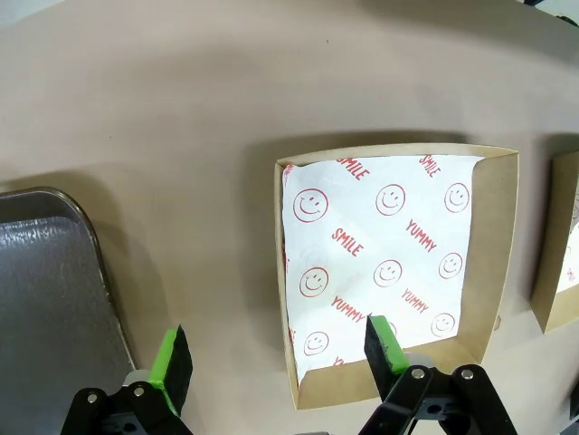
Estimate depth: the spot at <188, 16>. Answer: 13.9 centimeters
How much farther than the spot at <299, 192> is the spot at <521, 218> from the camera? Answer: 3.7 centimeters
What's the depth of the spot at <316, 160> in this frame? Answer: 14.7 centimeters
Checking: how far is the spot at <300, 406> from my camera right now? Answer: 17.4 centimeters
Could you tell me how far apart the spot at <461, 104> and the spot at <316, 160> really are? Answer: 10.3 centimeters
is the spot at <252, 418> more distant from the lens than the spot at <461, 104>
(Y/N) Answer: Y
